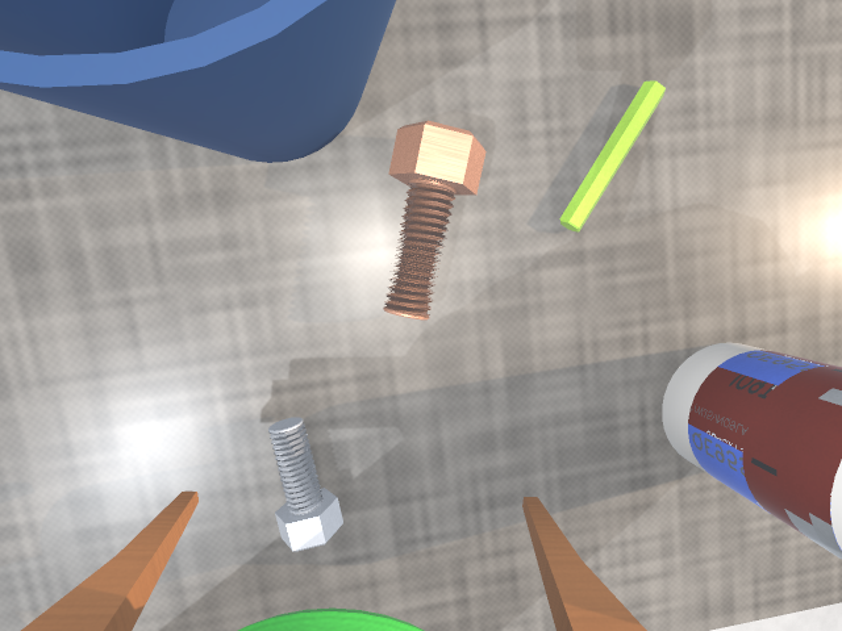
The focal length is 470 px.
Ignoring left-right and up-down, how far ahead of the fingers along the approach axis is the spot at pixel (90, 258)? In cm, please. 4 cm
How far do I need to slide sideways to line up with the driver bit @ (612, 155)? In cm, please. 8 cm to the right
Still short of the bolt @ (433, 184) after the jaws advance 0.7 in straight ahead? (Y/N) Y
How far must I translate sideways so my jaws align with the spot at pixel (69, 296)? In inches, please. 4 in to the left
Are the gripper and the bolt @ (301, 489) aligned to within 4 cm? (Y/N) Y
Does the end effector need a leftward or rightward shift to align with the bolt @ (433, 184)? Right
